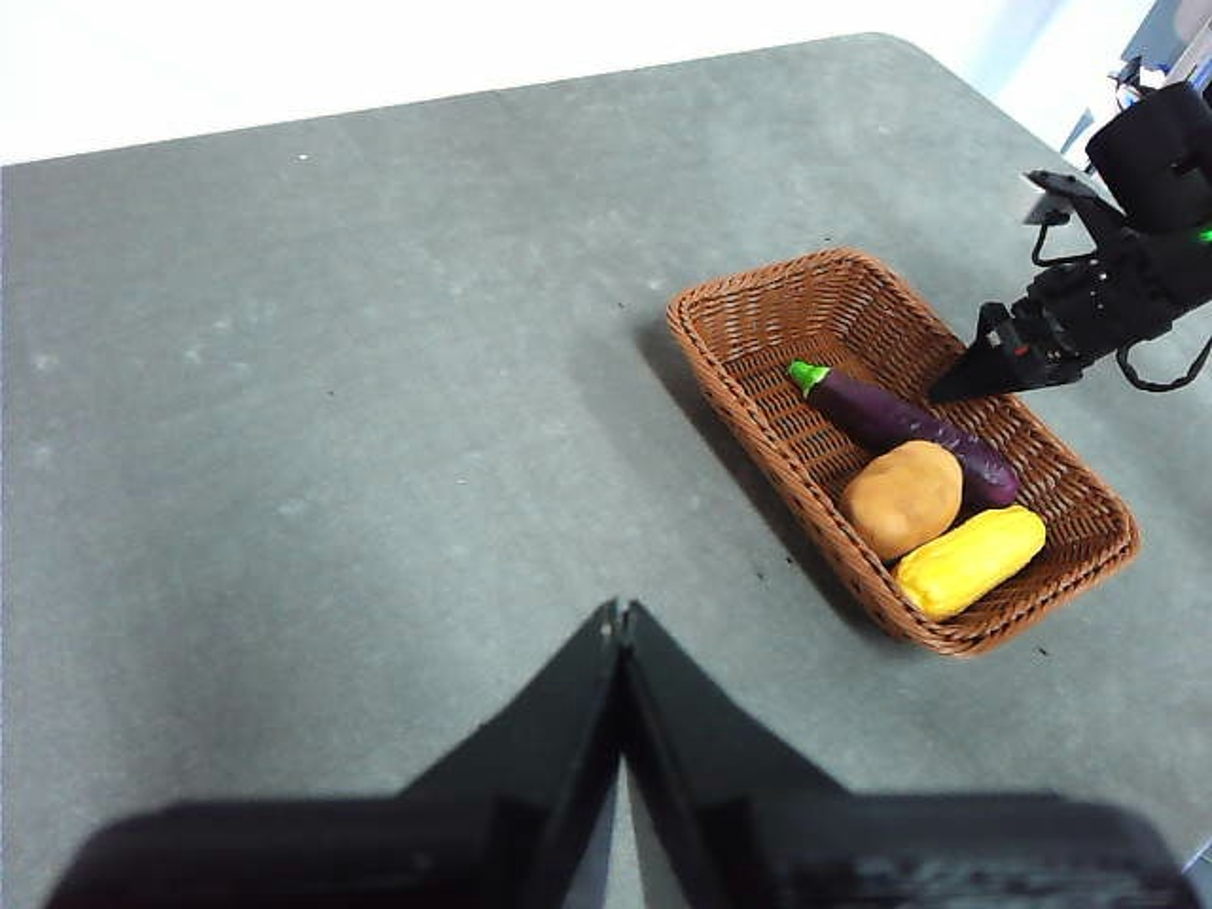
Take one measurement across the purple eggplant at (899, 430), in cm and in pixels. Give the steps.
Real span ≈ 17.1 cm
Edges: (788, 370), (1016, 493)
Span in pixels = √((1016 - 788)² + (493 - 370)²) = 259 px
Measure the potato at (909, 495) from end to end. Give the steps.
Real span ≈ 7.4 cm
Edges: (855, 525), (960, 468)
Span in pixels = √((960 - 855)² + (525 - 468)²) = 119 px
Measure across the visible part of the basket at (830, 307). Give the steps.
Real span ≈ 29.1 cm
Edges: (758, 269), (1043, 615)
Span in pixels = √((1043 - 758)² + (615 - 269)²) = 448 px
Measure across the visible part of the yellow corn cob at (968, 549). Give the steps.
Real span ≈ 3.7 cm
Edges: (955, 529), (993, 586)
Span in pixels = √((993 - 955)² + (586 - 529)²) = 69 px
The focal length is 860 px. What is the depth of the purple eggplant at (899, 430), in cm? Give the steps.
Depth = focal length × real span / span in pixels = 860 × 17.1 / 259 = 56.8 cm
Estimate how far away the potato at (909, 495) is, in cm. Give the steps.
Depth = focal length × real span / span in pixels = 860 × 7.4 / 119 = 53.5 cm
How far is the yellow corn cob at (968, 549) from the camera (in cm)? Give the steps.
Depth = focal length × real span / span in pixels = 860 × 3.7 / 69 = 46.1 cm
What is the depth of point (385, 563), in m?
0.485
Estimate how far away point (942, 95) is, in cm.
98.0
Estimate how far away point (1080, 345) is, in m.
0.503
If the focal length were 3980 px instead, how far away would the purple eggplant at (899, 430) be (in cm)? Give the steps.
Depth = focal length × real span / span in pixels = 3980 × 17.1 / 259 = 262.8 cm
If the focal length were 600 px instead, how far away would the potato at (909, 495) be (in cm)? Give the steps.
Depth = focal length × real span / span in pixels = 600 × 7.4 / 119 = 37.3 cm
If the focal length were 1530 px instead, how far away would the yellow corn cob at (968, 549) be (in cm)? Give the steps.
Depth = focal length × real span / span in pixels = 1530 × 3.7 / 69 = 82.0 cm
